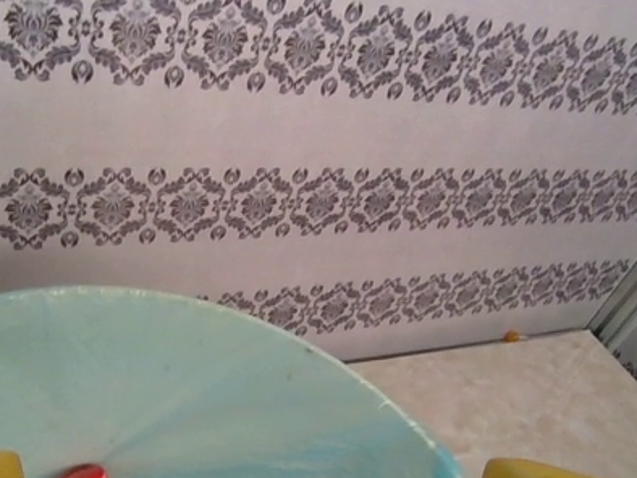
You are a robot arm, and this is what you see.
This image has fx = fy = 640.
What's the as-the-crow-flies distance from the point at (599,76) to the point at (563,128)? Measure in centimetres. No need to be exact. Answer: 5 cm
How far back from the lens is the point at (364,322)? Measure in centimetres. No need to be exact. Answer: 69 cm
Which is nearest the camera out of the point at (468,419) and the point at (508,121)? Answer: the point at (508,121)
the depth at the point at (445,226)? Measure in centimetres. No need to be exact. Answer: 65 cm
